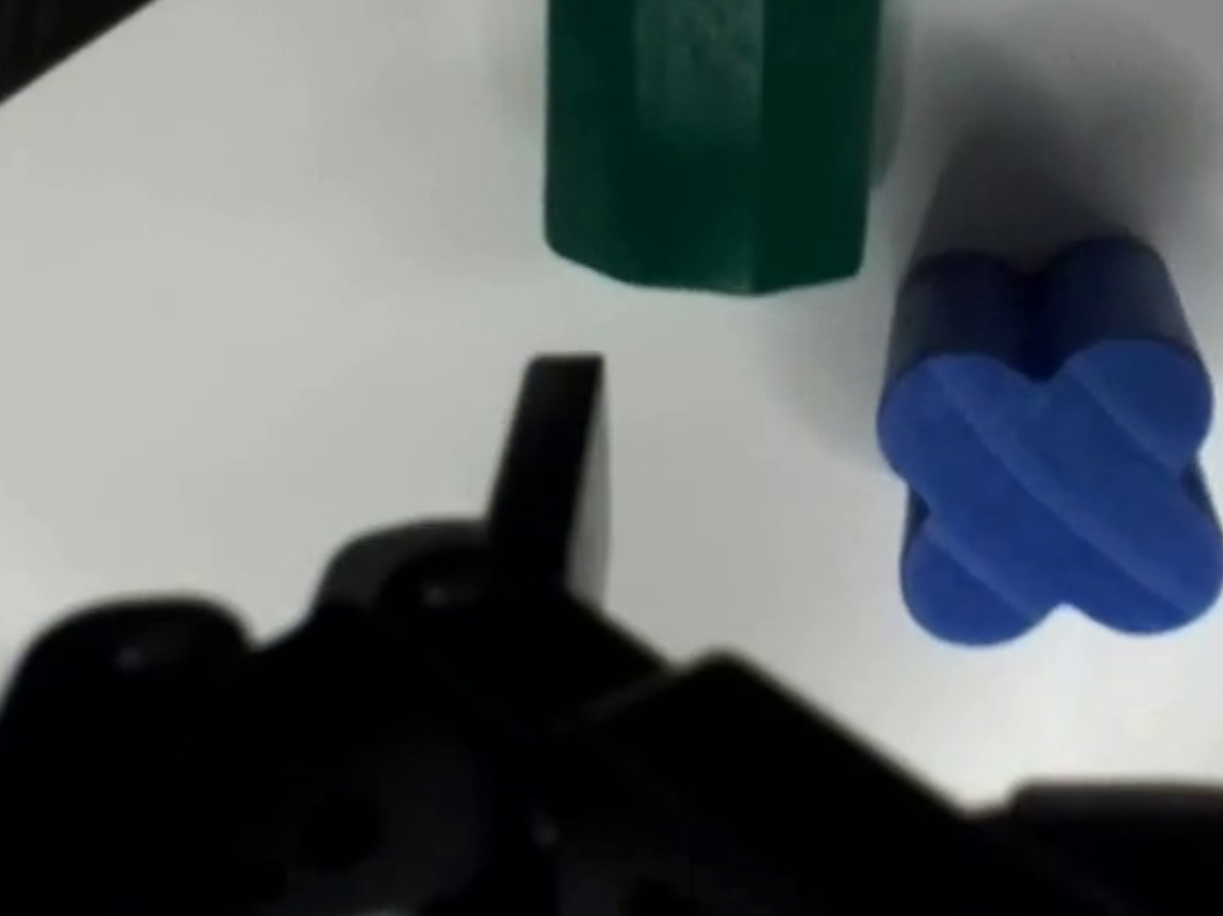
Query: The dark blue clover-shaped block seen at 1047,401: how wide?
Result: 36mm.
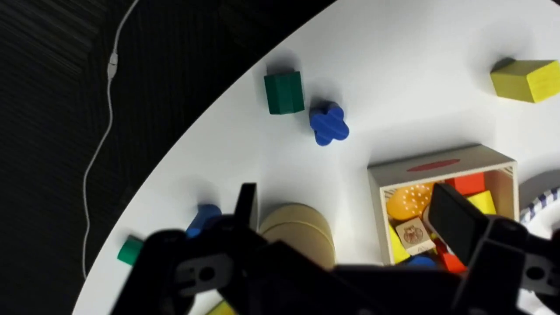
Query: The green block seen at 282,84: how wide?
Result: 36mm.
